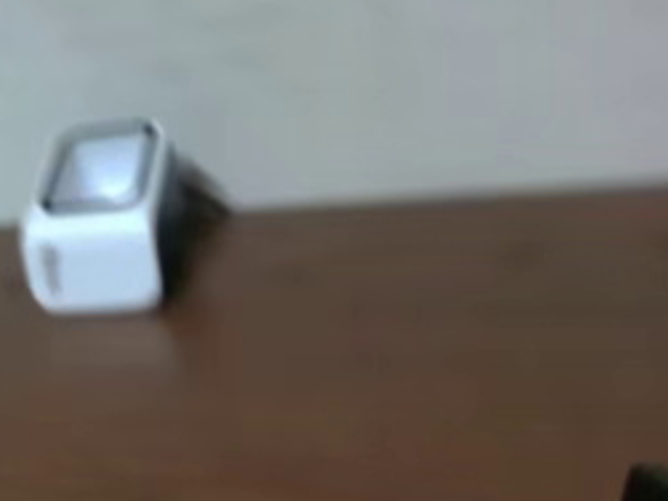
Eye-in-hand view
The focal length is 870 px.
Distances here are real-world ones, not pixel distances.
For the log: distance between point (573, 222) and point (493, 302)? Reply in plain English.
roughly 104 millimetres

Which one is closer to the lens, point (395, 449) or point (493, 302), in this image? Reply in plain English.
Point (395, 449).

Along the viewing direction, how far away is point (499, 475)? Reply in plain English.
Close to 380 millimetres.

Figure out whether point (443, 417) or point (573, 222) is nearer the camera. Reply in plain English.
Point (443, 417) is in front.

